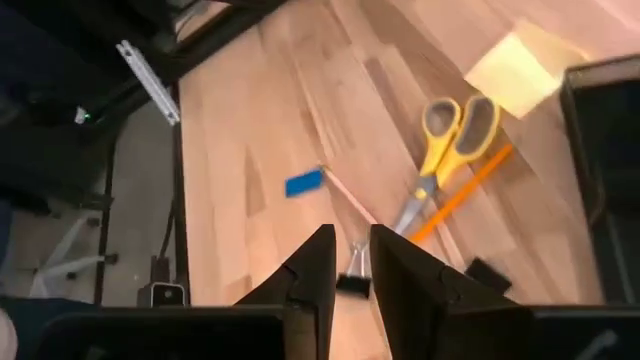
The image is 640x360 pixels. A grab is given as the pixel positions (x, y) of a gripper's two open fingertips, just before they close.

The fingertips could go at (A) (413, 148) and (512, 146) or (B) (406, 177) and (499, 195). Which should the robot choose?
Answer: A

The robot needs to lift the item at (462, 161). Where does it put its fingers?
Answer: [[417, 145], [509, 141]]

